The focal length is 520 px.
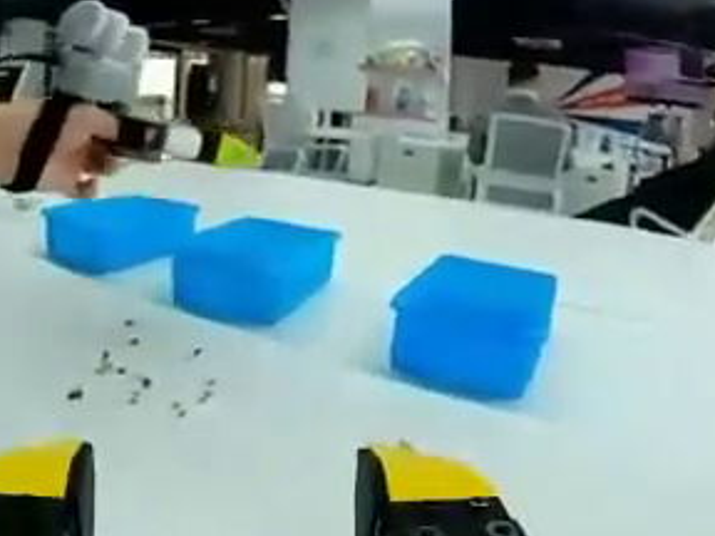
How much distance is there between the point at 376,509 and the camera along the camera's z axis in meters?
0.095

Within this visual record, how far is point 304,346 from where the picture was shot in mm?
421

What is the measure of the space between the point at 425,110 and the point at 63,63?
3.933 metres

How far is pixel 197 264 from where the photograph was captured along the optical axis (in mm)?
450

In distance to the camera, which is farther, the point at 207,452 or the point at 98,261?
the point at 98,261

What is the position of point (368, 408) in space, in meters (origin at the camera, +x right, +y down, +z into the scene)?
(0.010, 0.093, 0.344)

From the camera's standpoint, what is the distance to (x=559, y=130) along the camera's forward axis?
255.9cm

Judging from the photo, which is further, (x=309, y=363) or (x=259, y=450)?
(x=309, y=363)

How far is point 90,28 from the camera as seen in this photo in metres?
0.307

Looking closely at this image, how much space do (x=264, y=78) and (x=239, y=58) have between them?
29.0cm

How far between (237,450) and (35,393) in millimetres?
139

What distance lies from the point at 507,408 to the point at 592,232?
2.430 ft

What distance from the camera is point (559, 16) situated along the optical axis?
14.353ft

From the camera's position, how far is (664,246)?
0.915 metres

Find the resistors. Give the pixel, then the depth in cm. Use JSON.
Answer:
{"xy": [145, 375], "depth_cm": 33.7}

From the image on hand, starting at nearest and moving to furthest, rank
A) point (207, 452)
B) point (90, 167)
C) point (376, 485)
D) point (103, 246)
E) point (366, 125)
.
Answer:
1. point (376, 485)
2. point (207, 452)
3. point (90, 167)
4. point (103, 246)
5. point (366, 125)

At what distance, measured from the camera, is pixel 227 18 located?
13.821 ft

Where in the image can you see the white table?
(708, 472)

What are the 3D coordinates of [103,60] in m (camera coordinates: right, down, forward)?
(-0.179, -0.149, 0.323)
